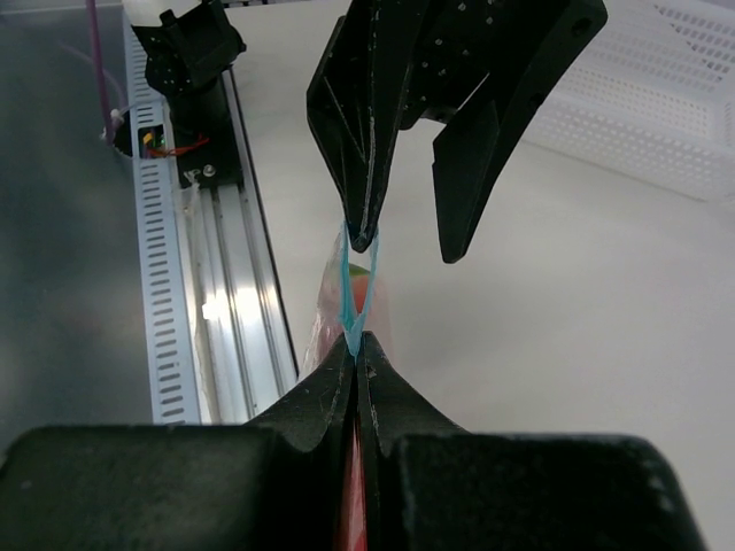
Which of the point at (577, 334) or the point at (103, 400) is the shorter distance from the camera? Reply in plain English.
In the depth comparison of the point at (577, 334) and the point at (103, 400), the closer one is the point at (103, 400).
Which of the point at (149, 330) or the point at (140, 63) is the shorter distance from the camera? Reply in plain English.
In the depth comparison of the point at (149, 330) and the point at (140, 63), the closer one is the point at (149, 330).
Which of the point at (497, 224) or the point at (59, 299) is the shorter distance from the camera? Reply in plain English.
In the depth comparison of the point at (497, 224) and the point at (59, 299), the closer one is the point at (59, 299).
